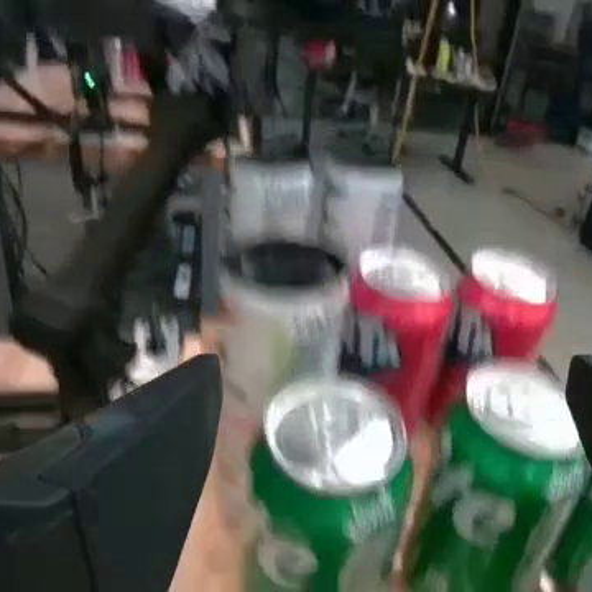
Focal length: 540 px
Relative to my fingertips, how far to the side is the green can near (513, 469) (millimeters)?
49 mm right
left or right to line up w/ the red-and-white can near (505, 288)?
right
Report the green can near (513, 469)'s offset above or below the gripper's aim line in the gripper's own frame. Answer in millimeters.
80 mm down
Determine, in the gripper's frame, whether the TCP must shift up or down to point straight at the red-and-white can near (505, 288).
down
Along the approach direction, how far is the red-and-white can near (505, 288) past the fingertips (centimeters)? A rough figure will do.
21 cm
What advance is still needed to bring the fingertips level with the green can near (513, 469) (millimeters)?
71 mm
